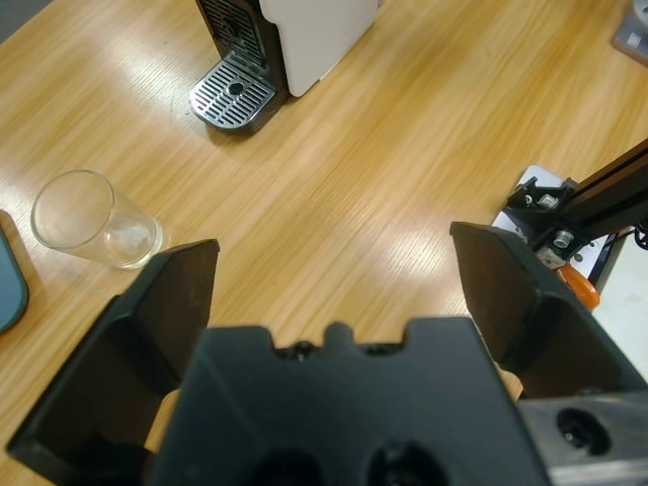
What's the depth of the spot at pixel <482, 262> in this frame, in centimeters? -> Around 10.3 cm.
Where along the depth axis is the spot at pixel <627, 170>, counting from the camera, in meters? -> It's roughly 0.223 m from the lens.
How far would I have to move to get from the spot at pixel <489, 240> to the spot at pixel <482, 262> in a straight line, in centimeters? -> Somewhere around 0.8 cm.
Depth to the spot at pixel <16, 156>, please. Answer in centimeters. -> Maybe 35.2 cm.
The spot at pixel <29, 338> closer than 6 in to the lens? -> no
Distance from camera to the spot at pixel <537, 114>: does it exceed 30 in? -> no
